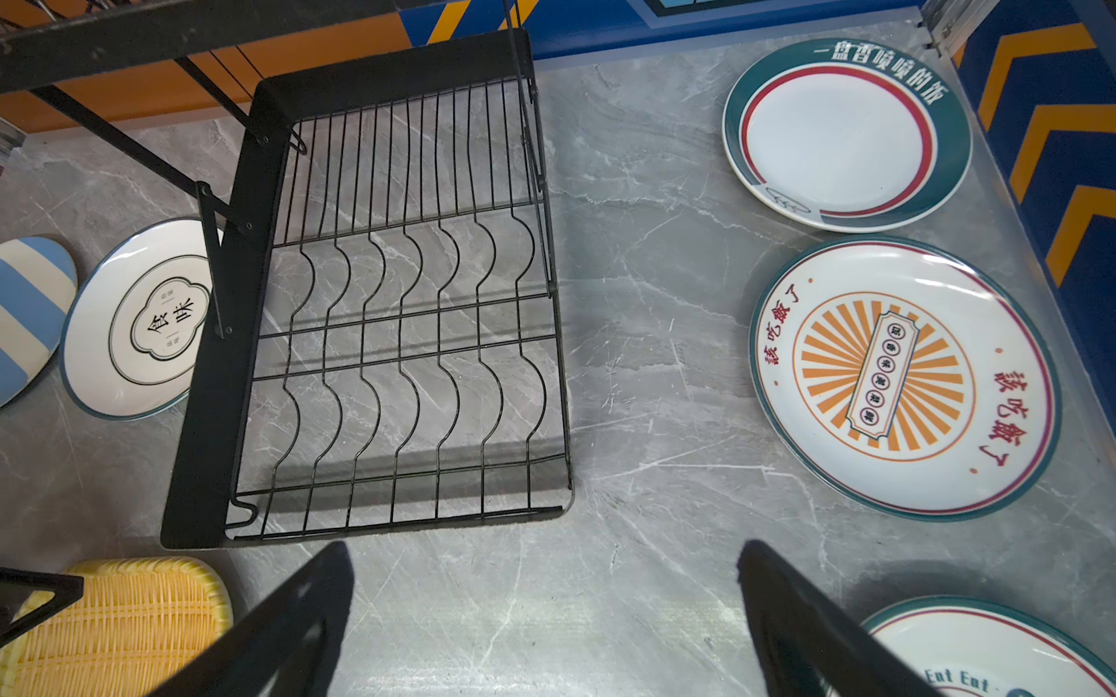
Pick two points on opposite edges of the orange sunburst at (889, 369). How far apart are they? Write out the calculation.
Real size ≈ 12.3 cm
Opposite edges: (836, 436), (932, 316)
Apparent size = √((932 − 836)² + (436 − 316)²) = 154 px
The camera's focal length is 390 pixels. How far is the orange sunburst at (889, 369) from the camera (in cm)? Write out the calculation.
Depth = focal length × real size ÷ apparent size = 390 × 12.3 ÷ 154 = 31.1 cm
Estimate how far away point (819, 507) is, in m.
0.291
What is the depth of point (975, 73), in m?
0.418
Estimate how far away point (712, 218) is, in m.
0.368
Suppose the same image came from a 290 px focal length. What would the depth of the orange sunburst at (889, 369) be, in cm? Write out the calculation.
Depth = focal length × real size ÷ apparent size = 290 × 12.3 ÷ 154 = 23.2 cm
